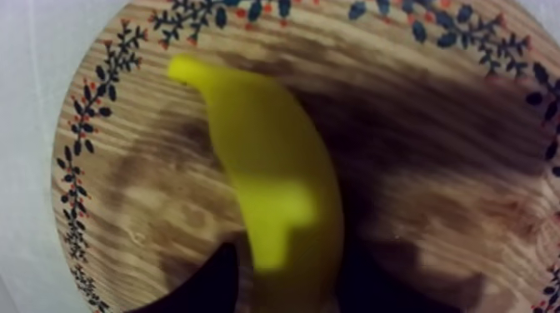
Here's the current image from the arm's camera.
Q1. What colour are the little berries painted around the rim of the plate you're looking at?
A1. The little berries are red.

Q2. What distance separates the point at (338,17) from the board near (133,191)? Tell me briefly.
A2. About 143 millimetres, straight-line.

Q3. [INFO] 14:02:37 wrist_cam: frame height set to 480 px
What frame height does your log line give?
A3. 480 px

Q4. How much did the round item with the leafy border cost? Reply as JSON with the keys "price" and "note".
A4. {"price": null, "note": "I can't tell the price from the photo."}

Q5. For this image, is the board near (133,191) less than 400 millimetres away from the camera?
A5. Yes.

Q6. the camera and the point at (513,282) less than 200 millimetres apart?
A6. Yes.

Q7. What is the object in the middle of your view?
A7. A banana, possibly a toy

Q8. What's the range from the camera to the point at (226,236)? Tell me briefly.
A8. 165 millimetres or so.

